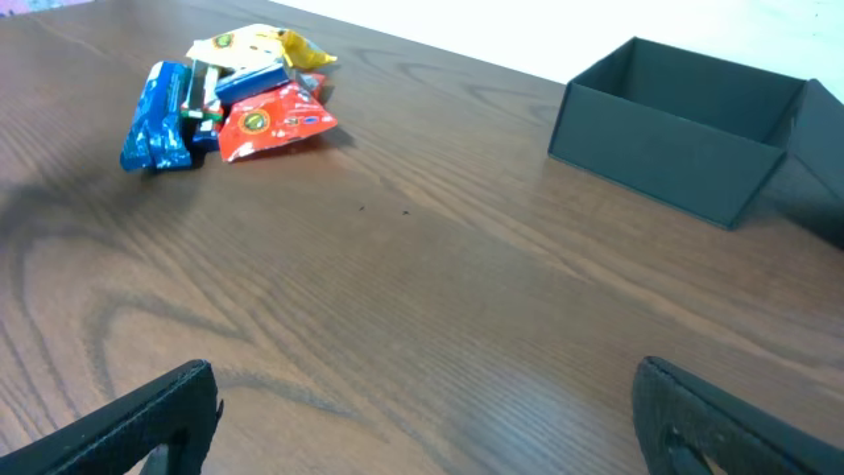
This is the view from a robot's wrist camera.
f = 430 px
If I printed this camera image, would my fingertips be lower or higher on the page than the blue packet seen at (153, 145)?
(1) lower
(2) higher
(1)

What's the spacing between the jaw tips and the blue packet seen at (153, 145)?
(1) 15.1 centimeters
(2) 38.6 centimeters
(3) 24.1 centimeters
(2)

